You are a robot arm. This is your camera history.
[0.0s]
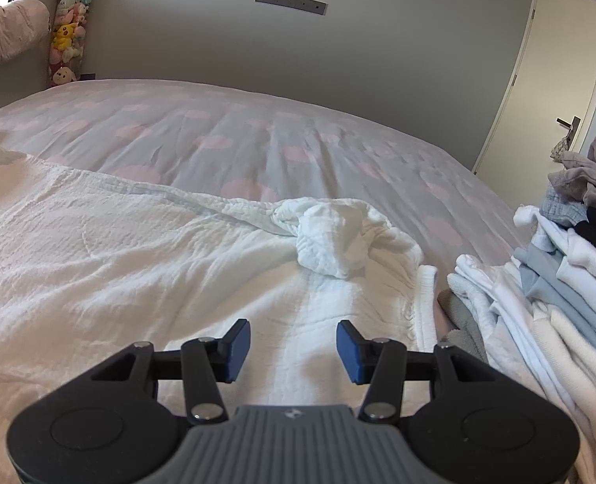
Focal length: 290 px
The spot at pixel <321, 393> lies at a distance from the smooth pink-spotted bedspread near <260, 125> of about 58.7 centimetres.
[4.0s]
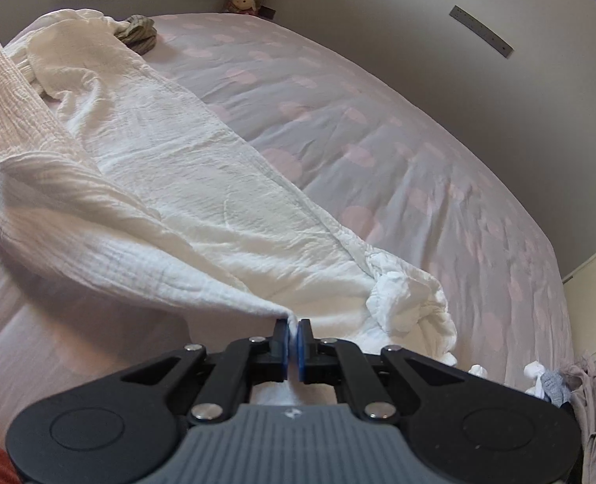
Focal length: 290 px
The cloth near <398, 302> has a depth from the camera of 28.9 centimetres.
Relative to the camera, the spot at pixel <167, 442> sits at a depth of 4.2 centimetres.
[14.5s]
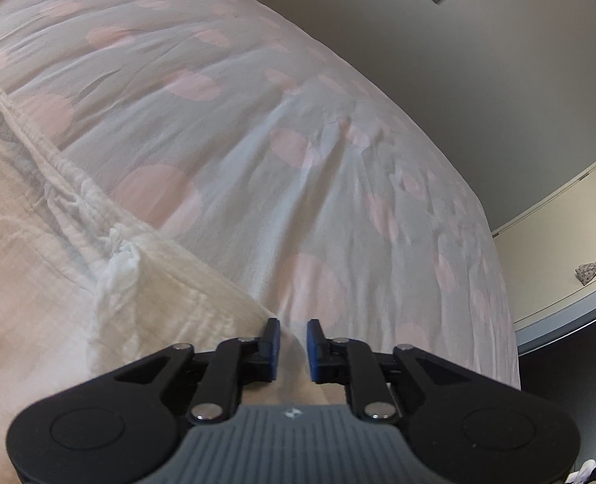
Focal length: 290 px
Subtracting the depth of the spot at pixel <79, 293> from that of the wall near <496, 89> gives 113.3 centimetres.
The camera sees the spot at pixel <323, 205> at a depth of 32.3 centimetres.
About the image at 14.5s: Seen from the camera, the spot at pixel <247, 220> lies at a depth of 25.1 centimetres.
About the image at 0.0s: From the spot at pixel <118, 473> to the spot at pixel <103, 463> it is 0.4 centimetres.
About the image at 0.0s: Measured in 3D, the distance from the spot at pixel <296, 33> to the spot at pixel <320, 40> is 15.1 centimetres.
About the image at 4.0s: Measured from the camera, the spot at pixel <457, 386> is 5.9 centimetres away.
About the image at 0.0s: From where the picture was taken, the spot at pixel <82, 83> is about 80.0 centimetres away.
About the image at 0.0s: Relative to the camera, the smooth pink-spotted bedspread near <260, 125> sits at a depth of 61.9 centimetres.
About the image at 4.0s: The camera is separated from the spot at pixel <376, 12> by 140.2 centimetres.
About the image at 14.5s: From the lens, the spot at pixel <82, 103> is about 19.9 centimetres away.
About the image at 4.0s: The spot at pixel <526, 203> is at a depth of 155.2 centimetres.
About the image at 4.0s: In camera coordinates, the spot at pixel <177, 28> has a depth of 66.3 centimetres.
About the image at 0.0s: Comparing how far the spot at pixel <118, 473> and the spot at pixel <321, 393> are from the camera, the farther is the spot at pixel <321, 393>.
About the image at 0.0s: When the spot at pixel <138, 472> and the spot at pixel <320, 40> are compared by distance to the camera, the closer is the spot at pixel <138, 472>.
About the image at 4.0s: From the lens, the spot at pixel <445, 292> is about 41.3 centimetres away.
